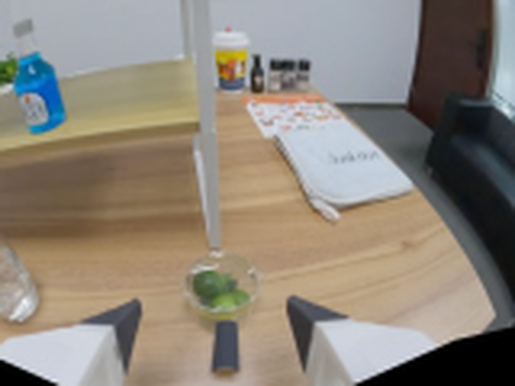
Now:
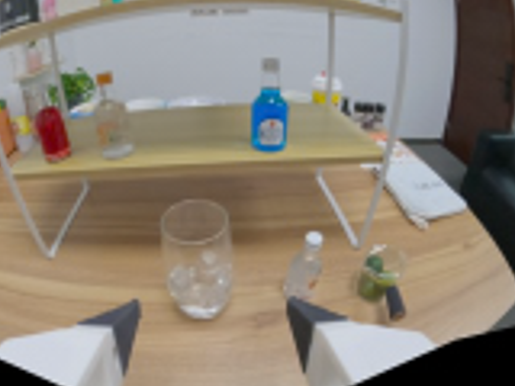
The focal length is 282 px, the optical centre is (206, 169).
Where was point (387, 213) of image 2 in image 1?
[279, 198]
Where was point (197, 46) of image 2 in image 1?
[133, 18]
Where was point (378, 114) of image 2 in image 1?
[302, 71]
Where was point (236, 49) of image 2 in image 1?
[174, 18]
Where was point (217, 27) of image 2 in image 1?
out of view
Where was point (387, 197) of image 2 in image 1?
[289, 175]
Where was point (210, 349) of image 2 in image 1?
hidden
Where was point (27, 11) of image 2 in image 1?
out of view
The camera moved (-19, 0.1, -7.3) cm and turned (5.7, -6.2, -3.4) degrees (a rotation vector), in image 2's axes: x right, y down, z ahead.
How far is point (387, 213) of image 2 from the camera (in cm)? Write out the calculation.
Same point in image 1: (279, 198)
Lens distortion: too large to triangulate
Depth by eye ≈ 42.4 cm
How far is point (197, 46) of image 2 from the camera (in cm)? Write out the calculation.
Same point in image 1: (133, 18)
Lens distortion: too large to triangulate
Depth by eye ≈ 191.7 cm
